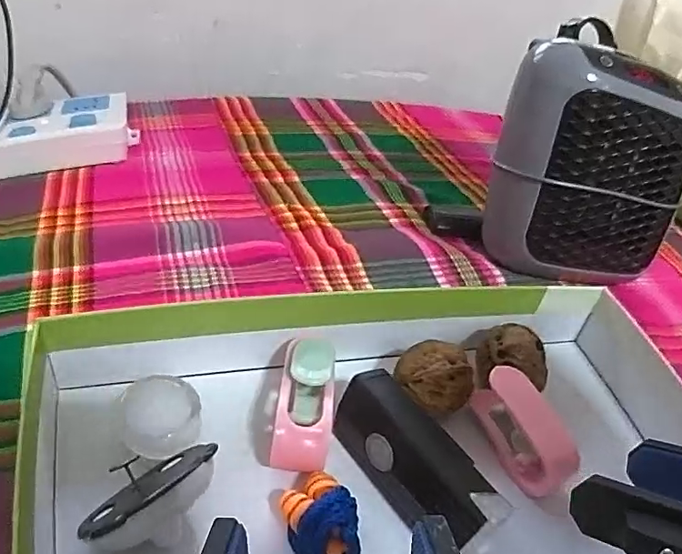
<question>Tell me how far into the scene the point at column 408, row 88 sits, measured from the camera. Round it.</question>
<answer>The point at column 408, row 88 lies at roughly 59 cm from the camera.</answer>
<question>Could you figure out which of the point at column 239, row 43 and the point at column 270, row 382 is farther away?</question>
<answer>Given the point at column 239, row 43 and the point at column 270, row 382, the farther one from the lens is the point at column 239, row 43.</answer>
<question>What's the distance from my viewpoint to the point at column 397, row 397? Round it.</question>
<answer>Seen from the camera, the point at column 397, row 397 lies at a depth of 18 cm.</answer>
